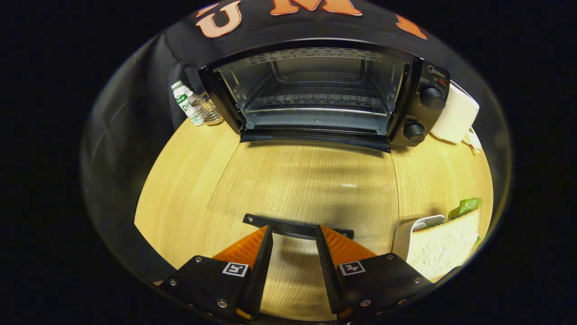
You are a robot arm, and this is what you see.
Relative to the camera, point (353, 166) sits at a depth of 23 cm.
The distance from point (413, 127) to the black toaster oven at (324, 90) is 22 cm.
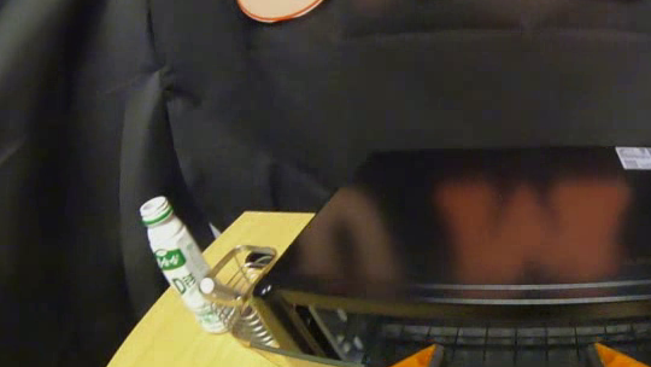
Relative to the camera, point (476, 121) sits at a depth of 59 cm.
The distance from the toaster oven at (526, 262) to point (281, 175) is 75 cm.
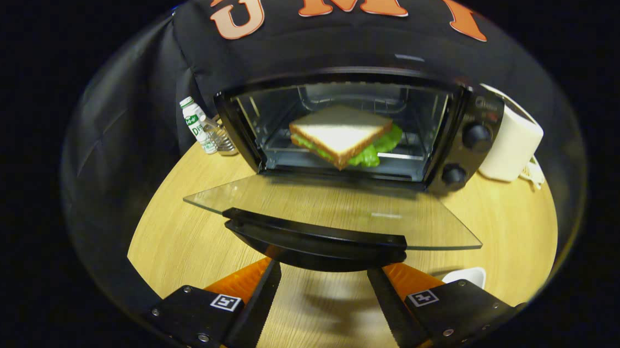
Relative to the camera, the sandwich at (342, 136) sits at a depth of 20 cm.
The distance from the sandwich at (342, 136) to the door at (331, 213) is 12 cm.
